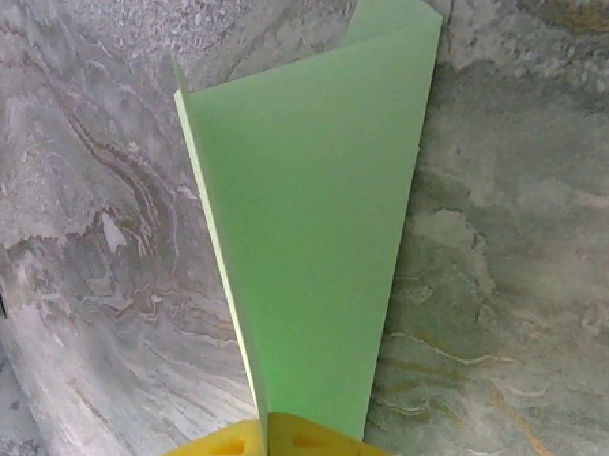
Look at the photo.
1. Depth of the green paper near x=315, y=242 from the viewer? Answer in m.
0.108
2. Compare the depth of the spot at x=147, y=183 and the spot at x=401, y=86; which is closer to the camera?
spot at x=401, y=86
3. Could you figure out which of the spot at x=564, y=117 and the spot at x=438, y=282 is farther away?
spot at x=438, y=282
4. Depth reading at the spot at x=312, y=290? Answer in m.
0.112
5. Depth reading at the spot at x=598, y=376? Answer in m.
0.087
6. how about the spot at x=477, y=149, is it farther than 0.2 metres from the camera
no
